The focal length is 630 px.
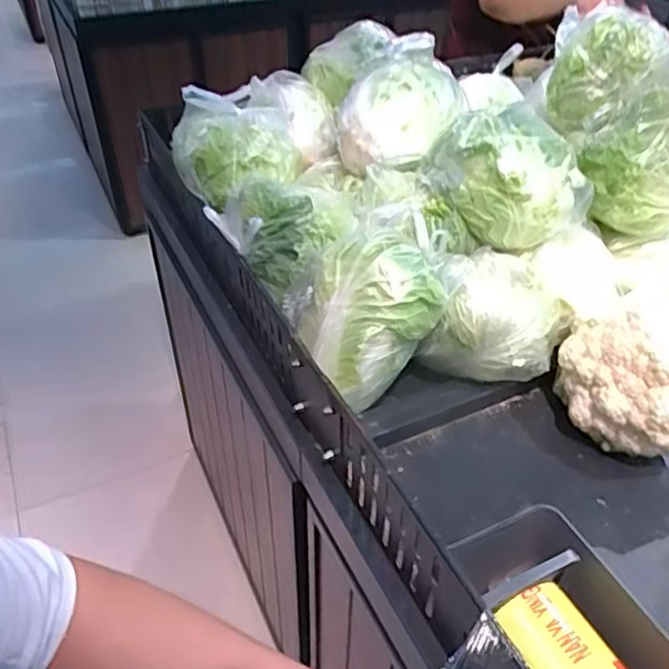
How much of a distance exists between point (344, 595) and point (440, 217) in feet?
1.50

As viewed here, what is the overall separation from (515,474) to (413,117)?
1.653ft

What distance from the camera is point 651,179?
2.607 ft

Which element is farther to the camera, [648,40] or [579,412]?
[648,40]

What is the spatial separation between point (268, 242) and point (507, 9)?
1.00 metres

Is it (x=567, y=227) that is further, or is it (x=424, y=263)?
(x=567, y=227)

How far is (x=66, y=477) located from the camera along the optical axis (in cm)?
180.7

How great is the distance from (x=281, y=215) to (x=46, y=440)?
1445 mm

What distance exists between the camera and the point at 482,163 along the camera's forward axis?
2.505 ft

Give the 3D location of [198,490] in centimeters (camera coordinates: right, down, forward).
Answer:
(-34.9, 39.9, 162.1)

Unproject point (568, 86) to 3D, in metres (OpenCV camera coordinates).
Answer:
(0.321, -0.339, 0.867)

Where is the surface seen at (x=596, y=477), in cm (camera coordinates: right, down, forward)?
(30.3, 16.6, 73.4)

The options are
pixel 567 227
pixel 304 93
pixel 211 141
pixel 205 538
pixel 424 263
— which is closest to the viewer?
pixel 424 263

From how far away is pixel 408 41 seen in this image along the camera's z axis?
1.02m

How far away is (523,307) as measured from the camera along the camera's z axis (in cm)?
73.5

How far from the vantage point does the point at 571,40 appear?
890 millimetres

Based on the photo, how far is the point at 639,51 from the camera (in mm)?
849

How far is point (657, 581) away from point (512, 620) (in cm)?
22.9

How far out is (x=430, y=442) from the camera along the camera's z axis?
76.0cm

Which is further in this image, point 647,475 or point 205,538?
point 205,538

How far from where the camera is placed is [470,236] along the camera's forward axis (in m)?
0.81

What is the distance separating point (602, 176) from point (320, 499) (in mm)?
538

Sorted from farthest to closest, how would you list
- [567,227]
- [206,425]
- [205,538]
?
1. [205,538]
2. [206,425]
3. [567,227]
